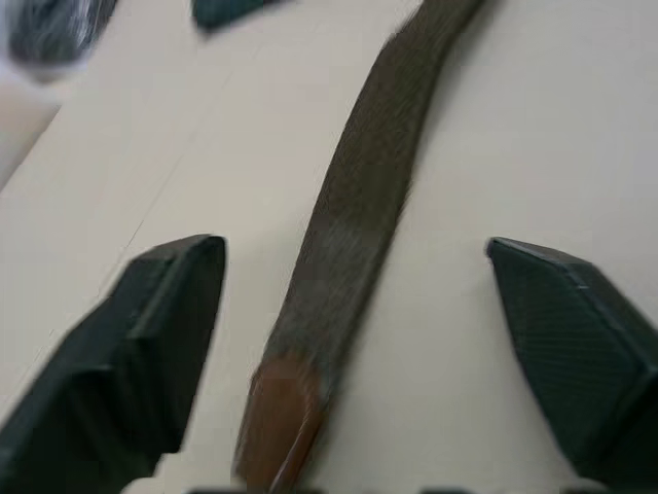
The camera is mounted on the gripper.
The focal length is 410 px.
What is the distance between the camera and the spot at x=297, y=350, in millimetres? 97 millimetres, roughly.
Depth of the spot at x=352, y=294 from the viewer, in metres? It's 0.105 metres away.
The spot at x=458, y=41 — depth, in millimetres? Roughly 142 millimetres.
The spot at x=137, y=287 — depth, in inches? About 2.6 inches from the camera.
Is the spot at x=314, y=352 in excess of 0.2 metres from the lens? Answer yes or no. No.
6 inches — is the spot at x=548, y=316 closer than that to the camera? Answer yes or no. Yes.
